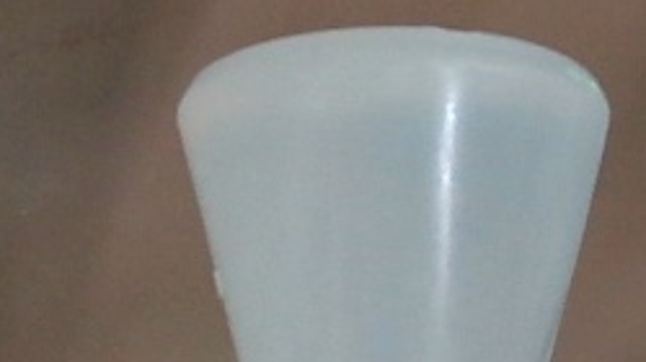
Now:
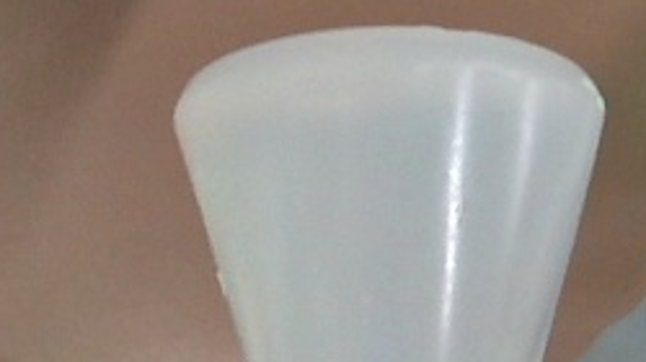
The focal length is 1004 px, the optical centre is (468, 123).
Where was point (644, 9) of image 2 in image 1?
out of view
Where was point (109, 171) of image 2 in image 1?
hidden
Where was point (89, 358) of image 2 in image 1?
out of view
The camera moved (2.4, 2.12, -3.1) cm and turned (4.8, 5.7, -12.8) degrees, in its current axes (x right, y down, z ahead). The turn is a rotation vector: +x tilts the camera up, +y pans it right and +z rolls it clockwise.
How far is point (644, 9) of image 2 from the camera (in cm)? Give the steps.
In image 1: out of view, so can't triangulate
Depth ≈ 56.9 cm
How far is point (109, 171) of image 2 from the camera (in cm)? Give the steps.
In image 1: hidden, so can't triangulate
Depth ≈ 45.1 cm
